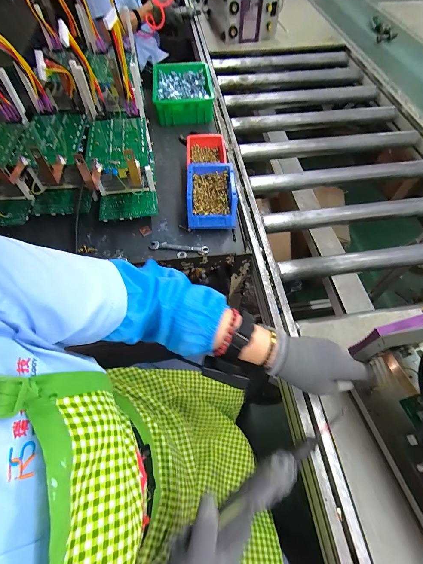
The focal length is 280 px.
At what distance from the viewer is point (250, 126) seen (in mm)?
952

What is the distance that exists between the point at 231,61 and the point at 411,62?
828 mm

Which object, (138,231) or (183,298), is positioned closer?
(183,298)

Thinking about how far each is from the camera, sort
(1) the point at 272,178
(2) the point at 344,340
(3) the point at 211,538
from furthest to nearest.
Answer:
(1) the point at 272,178, (2) the point at 344,340, (3) the point at 211,538

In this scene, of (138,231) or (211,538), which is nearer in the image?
(211,538)

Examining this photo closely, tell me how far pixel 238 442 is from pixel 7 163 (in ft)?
2.45

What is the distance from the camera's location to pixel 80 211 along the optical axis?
0.62m

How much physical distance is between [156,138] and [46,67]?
337 mm

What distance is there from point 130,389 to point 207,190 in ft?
1.50

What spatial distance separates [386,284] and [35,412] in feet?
4.34

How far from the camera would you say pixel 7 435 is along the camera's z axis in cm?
18.9

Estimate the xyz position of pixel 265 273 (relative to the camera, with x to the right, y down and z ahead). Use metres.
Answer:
(0.116, -0.017, 0.599)

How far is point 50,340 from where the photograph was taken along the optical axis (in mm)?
252

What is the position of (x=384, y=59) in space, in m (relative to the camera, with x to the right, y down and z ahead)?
(0.788, -1.012, 1.298)

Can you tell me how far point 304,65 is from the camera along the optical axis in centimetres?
121.6

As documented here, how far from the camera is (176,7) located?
1.23 metres

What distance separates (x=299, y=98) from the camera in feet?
3.51

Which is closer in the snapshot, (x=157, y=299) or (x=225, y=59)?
(x=157, y=299)

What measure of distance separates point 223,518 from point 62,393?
0.25 m

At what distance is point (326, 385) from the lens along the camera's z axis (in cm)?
37.2

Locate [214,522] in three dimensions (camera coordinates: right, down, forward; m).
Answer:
(0.004, 0.274, 0.306)

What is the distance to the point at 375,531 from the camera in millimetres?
374

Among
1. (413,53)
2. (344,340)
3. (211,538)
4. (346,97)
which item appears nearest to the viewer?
(211,538)
